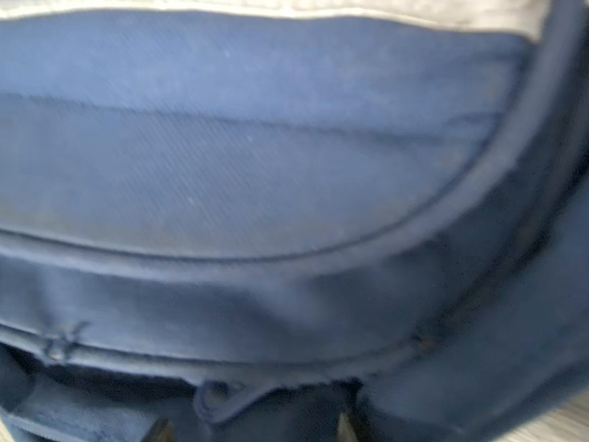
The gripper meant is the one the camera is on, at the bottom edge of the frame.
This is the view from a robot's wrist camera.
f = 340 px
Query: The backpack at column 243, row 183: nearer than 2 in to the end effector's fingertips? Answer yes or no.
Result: No
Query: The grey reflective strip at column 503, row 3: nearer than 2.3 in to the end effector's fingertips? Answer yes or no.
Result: No
